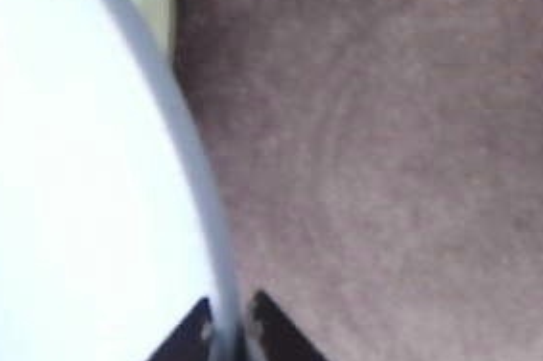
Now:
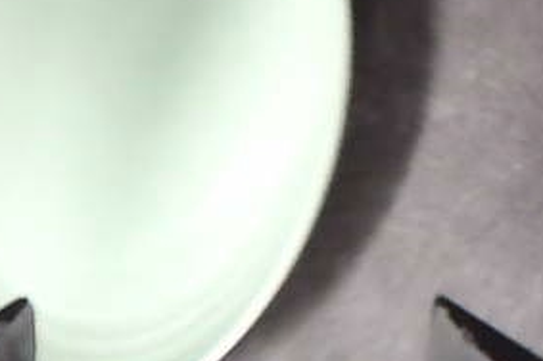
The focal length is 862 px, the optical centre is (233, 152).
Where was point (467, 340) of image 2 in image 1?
on the gripper
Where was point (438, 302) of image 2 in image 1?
on the gripper
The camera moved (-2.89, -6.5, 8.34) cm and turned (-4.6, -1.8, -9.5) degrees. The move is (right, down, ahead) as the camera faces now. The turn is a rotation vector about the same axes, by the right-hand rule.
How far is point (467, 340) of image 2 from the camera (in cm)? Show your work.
In image 1: it moves with the camera, so can't triangulate
Depth by eye ≈ 11.4 cm
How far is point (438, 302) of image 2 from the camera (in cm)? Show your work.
In image 1: it moves with the camera, so can't triangulate
Depth by eye ≈ 13.4 cm
